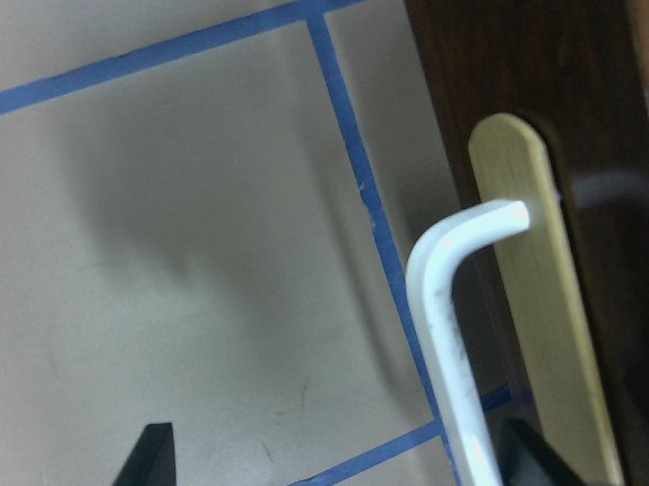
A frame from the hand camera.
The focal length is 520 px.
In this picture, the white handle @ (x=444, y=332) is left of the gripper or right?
right
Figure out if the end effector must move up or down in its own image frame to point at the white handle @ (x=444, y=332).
up
